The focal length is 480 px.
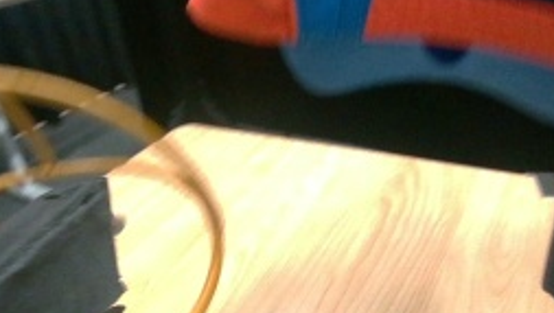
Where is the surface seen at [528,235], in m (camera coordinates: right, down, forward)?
(0.233, 0.073, 0.429)

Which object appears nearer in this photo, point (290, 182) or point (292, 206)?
point (292, 206)

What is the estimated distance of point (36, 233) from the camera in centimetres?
7.2

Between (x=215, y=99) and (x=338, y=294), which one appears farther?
(x=215, y=99)

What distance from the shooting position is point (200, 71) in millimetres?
1597

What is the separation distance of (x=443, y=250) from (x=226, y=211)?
22.8cm

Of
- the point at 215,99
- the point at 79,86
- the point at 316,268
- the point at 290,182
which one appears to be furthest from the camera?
the point at 79,86

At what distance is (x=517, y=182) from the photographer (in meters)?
0.506

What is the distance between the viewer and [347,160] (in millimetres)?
587

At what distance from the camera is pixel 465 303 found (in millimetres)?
367

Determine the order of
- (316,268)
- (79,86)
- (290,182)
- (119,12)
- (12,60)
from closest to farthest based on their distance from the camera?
(316,268) → (290,182) → (119,12) → (12,60) → (79,86)

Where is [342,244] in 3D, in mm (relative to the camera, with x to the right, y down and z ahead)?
(63, 84, 448)

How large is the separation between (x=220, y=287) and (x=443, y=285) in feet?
0.627

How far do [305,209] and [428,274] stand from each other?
0.152 meters

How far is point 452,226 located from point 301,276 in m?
0.159

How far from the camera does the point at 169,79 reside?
1587mm

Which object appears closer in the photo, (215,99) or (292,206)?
(292,206)

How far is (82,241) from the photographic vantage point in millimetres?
80

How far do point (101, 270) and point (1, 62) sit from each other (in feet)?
7.670

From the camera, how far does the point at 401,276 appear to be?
401mm

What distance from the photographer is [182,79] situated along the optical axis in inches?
62.29

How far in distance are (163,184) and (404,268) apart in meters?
0.312

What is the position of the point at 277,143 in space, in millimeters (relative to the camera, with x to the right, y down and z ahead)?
(0, -17, 646)
